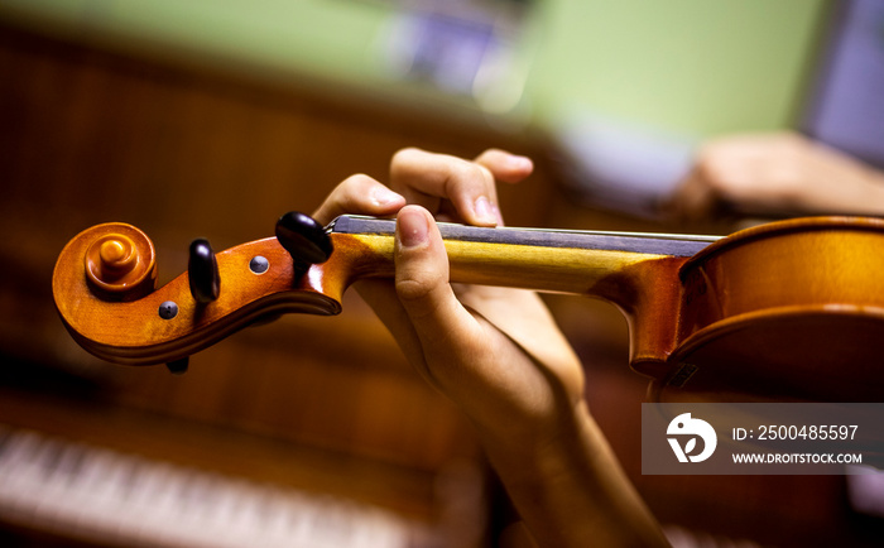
[INFO] 3D distance between the violin scroll at column 193, row 297 and the violin neck at column 537, row 254: 11.8 centimeters
[INFO] 3D distance between the spot at pixel column 730, row 285 and the black tuning peg at column 203, row 273: 17.0 centimeters
[INFO] 3D distance between the spot at pixel column 595, row 263 and the spot at pixel column 248, row 255: 12.2 centimeters
